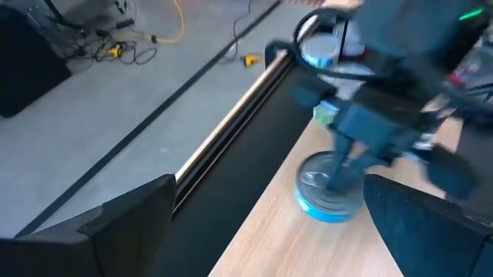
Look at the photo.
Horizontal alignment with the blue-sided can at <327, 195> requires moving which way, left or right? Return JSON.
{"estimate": "right"}
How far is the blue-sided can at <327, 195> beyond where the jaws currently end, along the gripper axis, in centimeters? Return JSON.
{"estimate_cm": 15.8}
